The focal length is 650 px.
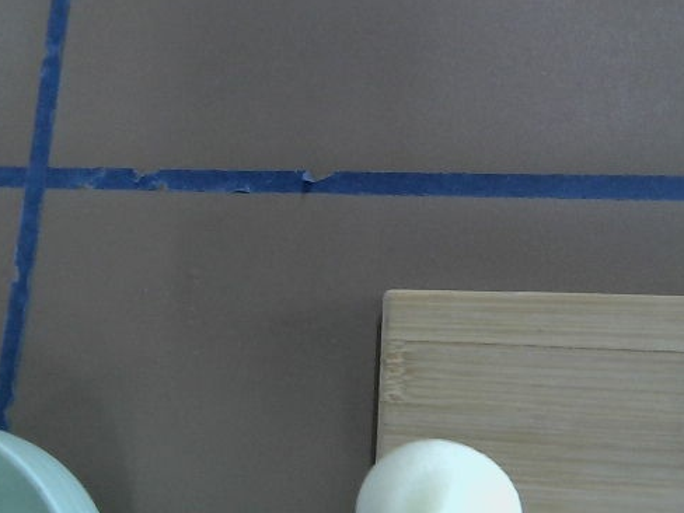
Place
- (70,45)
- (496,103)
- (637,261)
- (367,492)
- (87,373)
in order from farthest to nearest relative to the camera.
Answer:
1. (70,45)
2. (87,373)
3. (496,103)
4. (637,261)
5. (367,492)

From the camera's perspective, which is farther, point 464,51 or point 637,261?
point 464,51

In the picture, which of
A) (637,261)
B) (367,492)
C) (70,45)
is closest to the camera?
(367,492)

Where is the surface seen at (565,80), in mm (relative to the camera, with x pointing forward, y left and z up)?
(264, -93, 74)

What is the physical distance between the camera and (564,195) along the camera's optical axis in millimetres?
257

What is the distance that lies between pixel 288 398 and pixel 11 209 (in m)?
0.157

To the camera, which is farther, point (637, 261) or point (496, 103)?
point (496, 103)

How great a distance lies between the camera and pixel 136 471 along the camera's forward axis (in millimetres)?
278

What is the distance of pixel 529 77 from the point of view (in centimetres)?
26.7

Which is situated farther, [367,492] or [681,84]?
[681,84]

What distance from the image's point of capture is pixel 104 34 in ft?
1.025

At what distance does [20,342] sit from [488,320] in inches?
8.09

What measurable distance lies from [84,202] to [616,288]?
23.3 cm

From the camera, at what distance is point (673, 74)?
0.837 ft

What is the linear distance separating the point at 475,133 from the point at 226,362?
142 millimetres

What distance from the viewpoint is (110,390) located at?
0.937 ft

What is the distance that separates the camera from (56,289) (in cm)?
29.8

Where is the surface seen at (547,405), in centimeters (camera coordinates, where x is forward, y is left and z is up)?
(23.1, -7.4, -5.4)

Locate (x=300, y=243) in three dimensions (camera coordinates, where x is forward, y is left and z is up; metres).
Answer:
(0.277, 0.017, 0.006)

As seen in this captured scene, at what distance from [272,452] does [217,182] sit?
0.117 meters

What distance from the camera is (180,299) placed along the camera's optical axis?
0.285 m

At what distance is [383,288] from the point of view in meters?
0.267

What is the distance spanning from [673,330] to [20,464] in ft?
0.754
